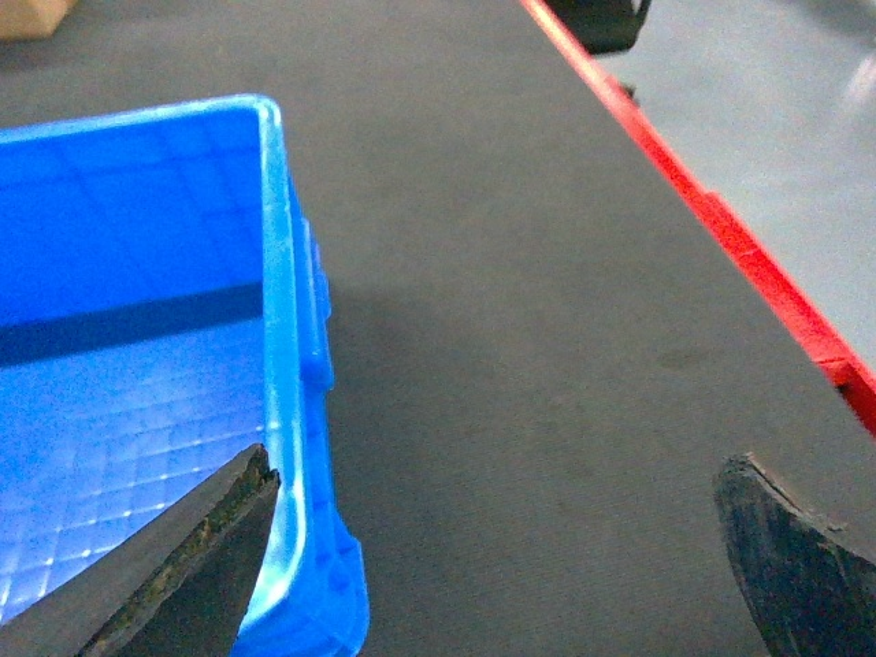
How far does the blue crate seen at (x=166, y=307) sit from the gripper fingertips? Approximately 447 millimetres.
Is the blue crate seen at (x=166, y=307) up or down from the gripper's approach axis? Down.
